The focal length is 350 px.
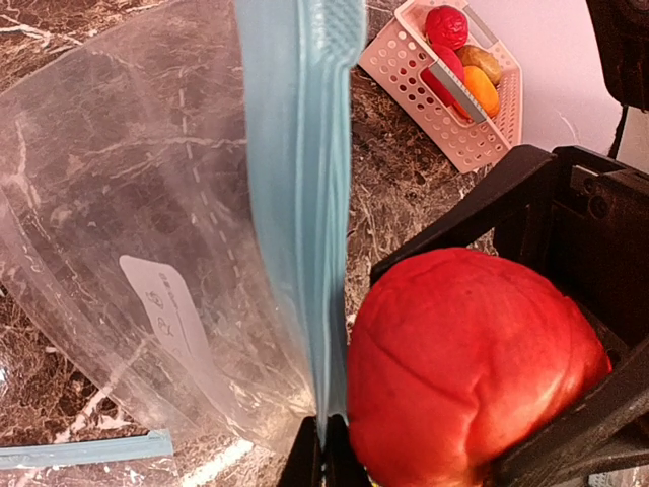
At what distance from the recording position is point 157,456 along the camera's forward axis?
0.559ft

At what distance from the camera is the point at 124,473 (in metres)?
0.16

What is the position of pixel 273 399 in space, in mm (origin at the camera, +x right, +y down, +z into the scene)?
(-29, 105, 220)

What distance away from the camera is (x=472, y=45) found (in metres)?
0.46

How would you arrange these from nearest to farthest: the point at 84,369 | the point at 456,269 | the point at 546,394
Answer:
1. the point at 546,394
2. the point at 456,269
3. the point at 84,369

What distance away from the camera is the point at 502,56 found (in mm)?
475

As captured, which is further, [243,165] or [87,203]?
[243,165]

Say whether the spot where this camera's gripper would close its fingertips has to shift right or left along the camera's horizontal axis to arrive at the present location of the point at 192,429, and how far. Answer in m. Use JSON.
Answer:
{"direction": "left", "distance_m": 0.080}

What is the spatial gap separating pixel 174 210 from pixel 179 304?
62 mm

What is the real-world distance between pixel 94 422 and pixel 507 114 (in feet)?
1.80

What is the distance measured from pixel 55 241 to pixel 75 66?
139mm

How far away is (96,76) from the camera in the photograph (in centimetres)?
20.6

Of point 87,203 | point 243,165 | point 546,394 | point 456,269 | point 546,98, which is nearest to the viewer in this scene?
point 546,394

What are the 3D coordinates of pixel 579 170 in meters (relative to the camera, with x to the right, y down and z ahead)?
(0.097, -0.027, 0.100)

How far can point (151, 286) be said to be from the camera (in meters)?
0.20

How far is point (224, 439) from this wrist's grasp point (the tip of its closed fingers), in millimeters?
139

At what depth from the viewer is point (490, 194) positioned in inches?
3.89

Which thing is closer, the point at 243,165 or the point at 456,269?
the point at 456,269

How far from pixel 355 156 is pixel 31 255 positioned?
274 millimetres

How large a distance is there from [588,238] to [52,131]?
0.30m

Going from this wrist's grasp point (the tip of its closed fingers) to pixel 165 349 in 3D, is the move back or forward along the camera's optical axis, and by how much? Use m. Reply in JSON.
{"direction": "forward", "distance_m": 0.101}

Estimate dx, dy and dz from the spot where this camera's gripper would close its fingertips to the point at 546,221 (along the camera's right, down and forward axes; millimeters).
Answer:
(82, -62, 16)

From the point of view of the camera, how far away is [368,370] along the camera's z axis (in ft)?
0.22

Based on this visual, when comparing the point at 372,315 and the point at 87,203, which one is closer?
the point at 372,315

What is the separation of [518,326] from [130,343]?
0.661 feet

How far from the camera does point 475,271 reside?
66 mm

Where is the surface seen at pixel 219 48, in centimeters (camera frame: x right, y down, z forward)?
(-8.6, -17.5, 26.9)
